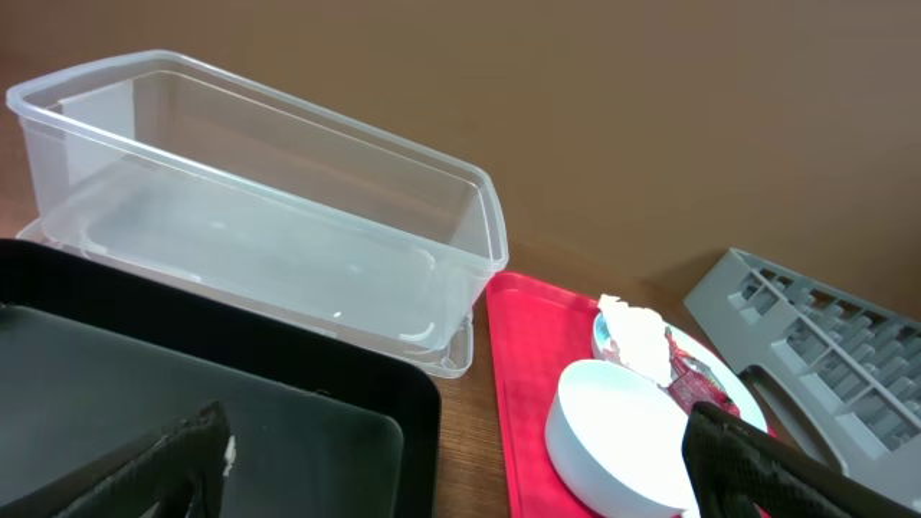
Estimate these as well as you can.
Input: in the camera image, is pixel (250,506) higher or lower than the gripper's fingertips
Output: lower
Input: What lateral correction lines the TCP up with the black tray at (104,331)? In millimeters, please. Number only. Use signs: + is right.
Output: -209
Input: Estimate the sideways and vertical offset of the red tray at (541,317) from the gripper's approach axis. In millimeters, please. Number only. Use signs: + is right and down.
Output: 82, 191
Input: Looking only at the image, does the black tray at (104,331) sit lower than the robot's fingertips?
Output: no
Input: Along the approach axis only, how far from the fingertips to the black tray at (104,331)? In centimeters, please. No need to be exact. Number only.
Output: 15
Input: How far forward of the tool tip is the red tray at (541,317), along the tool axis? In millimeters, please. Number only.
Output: 335
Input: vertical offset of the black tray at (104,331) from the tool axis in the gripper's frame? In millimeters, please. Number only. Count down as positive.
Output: 84
